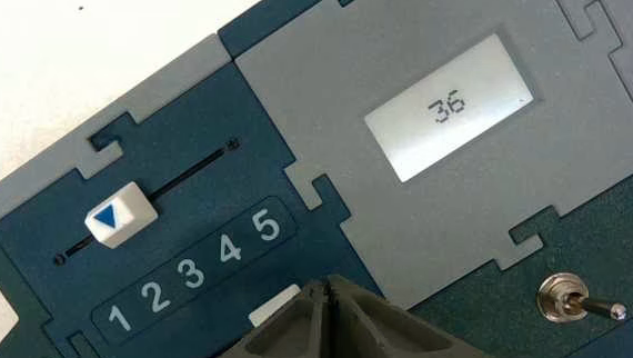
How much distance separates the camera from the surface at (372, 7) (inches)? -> 6.1 in or so.
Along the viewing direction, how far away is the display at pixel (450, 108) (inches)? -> Around 6.2 in.
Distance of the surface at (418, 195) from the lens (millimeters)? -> About 158 mm.
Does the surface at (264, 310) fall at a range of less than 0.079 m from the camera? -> nope
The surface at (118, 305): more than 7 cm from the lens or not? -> yep
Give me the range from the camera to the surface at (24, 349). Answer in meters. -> Its depth is about 0.157 m.
